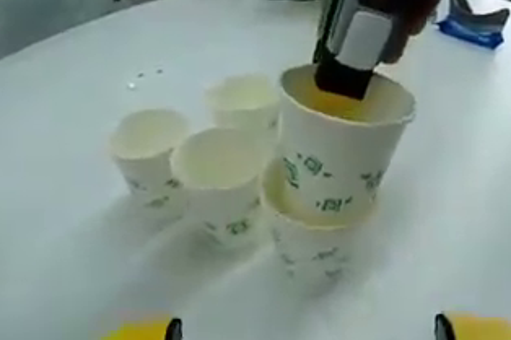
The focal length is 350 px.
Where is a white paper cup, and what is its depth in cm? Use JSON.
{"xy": [334, 156], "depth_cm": 16.8}
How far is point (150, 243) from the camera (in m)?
0.273
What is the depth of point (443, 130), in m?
0.435
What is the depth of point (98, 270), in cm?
24.5
